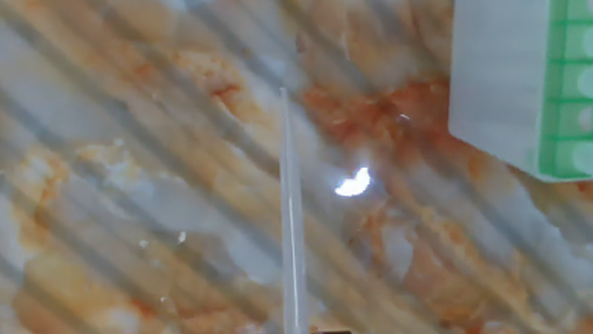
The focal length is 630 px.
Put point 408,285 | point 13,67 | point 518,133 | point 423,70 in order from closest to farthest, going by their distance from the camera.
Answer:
point 518,133 → point 13,67 → point 423,70 → point 408,285

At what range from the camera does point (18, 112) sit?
38.4cm

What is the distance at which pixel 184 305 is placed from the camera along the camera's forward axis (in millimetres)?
421

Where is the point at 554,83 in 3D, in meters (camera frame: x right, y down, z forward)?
(0.116, -0.038, 0.284)

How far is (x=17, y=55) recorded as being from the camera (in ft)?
1.240

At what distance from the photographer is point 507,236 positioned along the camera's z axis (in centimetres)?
44.2

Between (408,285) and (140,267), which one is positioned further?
(408,285)

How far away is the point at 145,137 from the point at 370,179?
14.9 centimetres

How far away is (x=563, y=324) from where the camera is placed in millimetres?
461

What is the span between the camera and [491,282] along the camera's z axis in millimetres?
447

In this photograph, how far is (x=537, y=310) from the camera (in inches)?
17.96

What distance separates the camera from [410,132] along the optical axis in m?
0.418

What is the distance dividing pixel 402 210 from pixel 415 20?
0.411 feet

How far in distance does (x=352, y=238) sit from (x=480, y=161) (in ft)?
0.334

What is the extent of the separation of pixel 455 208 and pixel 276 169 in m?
0.127

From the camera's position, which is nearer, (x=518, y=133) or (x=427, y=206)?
(x=518, y=133)

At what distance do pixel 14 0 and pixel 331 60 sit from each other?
19.1cm

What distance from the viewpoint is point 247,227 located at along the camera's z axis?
0.416 meters

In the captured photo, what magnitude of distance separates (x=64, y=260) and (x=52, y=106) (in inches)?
3.86

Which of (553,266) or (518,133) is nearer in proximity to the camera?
(518,133)

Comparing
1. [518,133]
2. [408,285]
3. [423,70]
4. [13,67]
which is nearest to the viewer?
[518,133]

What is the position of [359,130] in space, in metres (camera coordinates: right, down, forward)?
(0.041, -0.024, 0.414)

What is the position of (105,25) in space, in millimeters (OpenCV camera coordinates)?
(-115, -84, 381)
